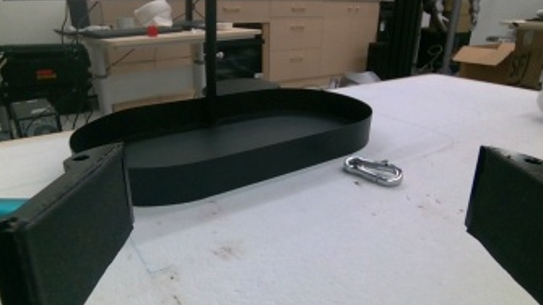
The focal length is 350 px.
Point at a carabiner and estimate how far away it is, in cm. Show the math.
Location: (379, 172)
Opposite edges: (345, 165), (401, 176)
Apparent size = sqrt((401 - 345)^2 + (176 - 165)^2) = 57 px
Physical size: about 4.5 cm
Distance from the camera = focal length * physical size / apparent size = 350 * 4.5 / 57 = 27.6 cm
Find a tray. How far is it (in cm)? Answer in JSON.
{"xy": [213, 143], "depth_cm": 35.6}
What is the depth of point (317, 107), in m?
0.45
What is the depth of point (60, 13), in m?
2.57
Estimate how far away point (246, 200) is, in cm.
25.5
